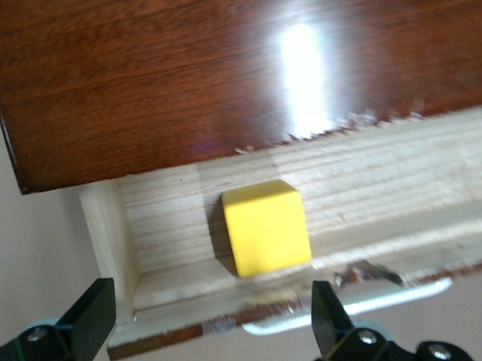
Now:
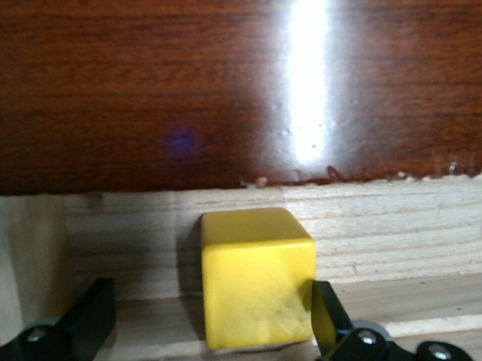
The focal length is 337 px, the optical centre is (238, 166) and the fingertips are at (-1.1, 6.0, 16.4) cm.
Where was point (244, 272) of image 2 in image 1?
[255, 219]
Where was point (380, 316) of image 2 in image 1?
[361, 243]
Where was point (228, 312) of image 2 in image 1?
[249, 248]
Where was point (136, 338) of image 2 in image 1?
[189, 282]
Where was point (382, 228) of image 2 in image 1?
[357, 183]
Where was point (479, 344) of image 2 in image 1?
[435, 251]
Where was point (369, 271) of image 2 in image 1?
[354, 217]
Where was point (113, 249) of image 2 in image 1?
[163, 228]
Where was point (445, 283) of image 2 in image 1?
[413, 217]
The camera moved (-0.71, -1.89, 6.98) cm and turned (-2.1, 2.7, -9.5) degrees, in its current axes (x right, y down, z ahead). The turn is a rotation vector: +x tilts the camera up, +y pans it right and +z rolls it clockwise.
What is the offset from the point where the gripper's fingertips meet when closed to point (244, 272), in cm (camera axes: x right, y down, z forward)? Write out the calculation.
Match in image 1: (255, 219)
Lens distortion: small
With the camera's turn undone = (255, 219) rotated by (2.1, -2.7, 9.5) degrees = (231, 207)
Shift in y = 207 − 272 = -65 px
Pixels from centre = 207 − 166 = 41 px
Depth = (focal length × move down − pixels from centre × move ahead) ÷ shift = (337 × (-1.89) − 41 × 6.98) ÷ (-65) = (-636.93 − 286.18) ÷ (-65) = -923.11 ÷ (-65) = 14.2 cm
Right of the camera = (x − centre x) × depth ÷ focal length = (244 − 238) × 14.2 ÷ 337 = 0.3 cm
Down from the camera = (y − centre y) × depth ÷ focal length = (272 − 166) × 14.2 ÷ 337 = 4.5 cm
Offset = (right, down, depth) − fingertips = (0.3, 4.5, 14.2) − (-1.1, 6.0, 16.4) = (1.4, -1.5, -2.2) cm
If I closed now, would that point be between the fingertips? maybe
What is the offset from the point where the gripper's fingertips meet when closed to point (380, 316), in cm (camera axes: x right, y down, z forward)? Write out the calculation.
Match in image 1: (361, 243)
Lens distortion: small
With the camera's turn undone = (361, 243) rotated by (2.1, -2.7, 9.5) degrees = (329, 247)
Shift in y = 247 − 316 = -69 px
Pixels from centre = 247 − 166 = 81 px
Depth = (focal length × move down − pixels from centre × move ahead) ÷ shift = (337 × (-1.89) − 81 × 6.98) ÷ (-69) = (-636.93 − 565.38) ÷ (-69) = -1202.31 ÷ (-69) = 17.4 cm
Right of the camera = (x − centre x) × depth ÷ focal length = (380 − 238) × 17.4 ÷ 337 = 7.3 cm
Down from the camera = (y − centre y) × depth ÷ focal length = (316 − 166) × 17.4 ÷ 337 = 7.7 cm
Offset = (right, down, depth) − fingertips = (7.3, 7.7, 17.4) − (-1.1, 6.0, 16.4) = (8.4, 1.7, 1.0) cm
If I closed now, would that point be between the fingertips? no
